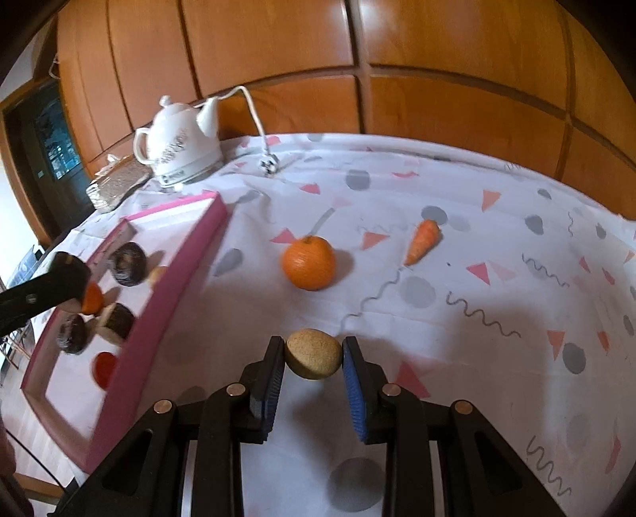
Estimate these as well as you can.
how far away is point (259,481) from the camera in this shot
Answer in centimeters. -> 9.1
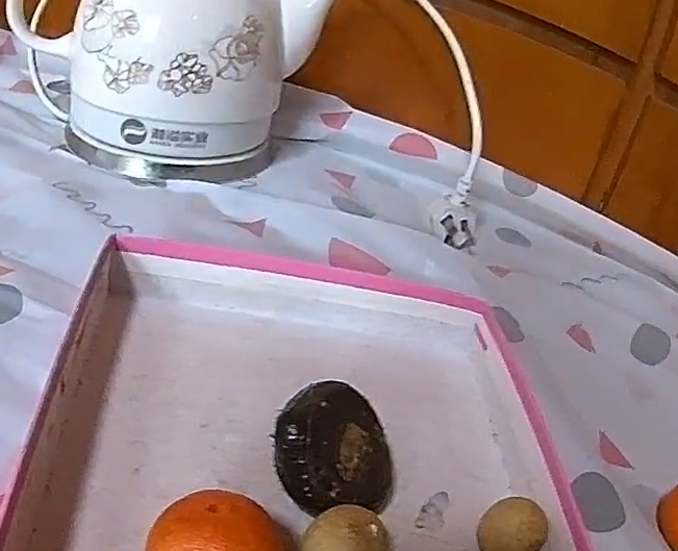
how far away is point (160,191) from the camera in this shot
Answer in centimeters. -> 39.0
